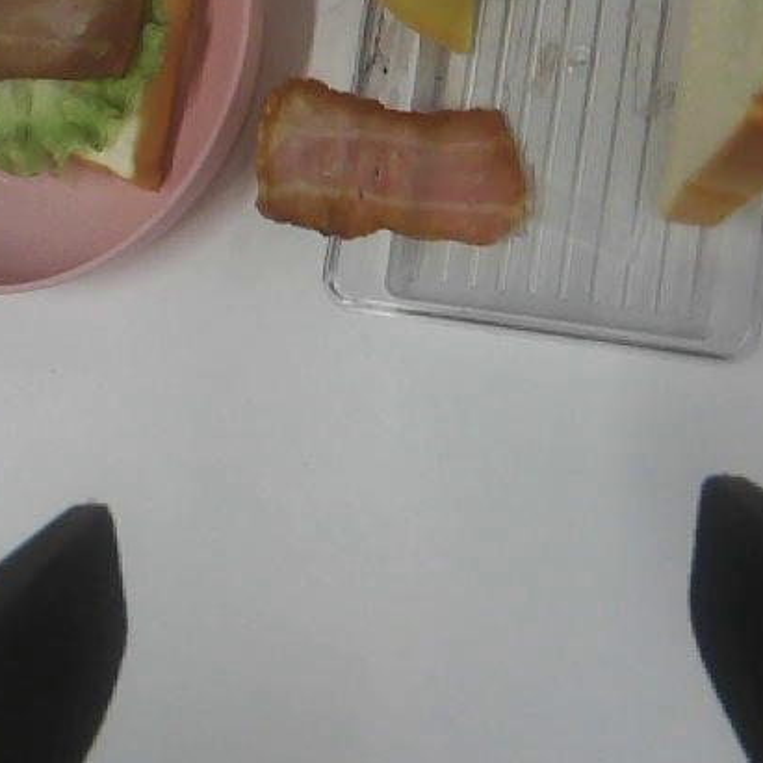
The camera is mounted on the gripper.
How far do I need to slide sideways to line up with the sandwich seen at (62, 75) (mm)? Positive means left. +117
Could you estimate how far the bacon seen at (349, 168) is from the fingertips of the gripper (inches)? 7.2
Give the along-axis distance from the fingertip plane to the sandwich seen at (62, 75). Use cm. 26.0
